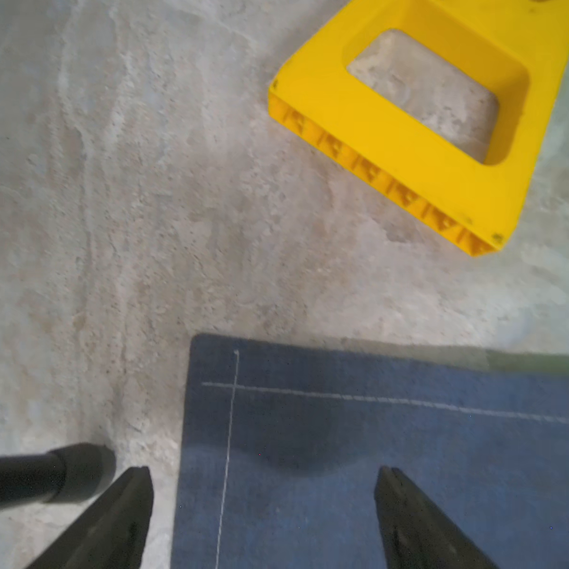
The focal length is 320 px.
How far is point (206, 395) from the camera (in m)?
0.119
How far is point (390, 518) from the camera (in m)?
0.090
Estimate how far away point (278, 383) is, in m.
0.119
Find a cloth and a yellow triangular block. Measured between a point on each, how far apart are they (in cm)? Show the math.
Cloth: at (463, 483), depth ≈ 11.7 cm
Yellow triangular block: at (414, 127), depth ≈ 10.8 cm
Gap across the image ≈ 12.1 cm
Depth gap = 11.7 - 10.8 = 0.9 cm
Total distance = √(gap across the image² + depth gap²) = √(12.1² + 0.9²) = 12.1 cm
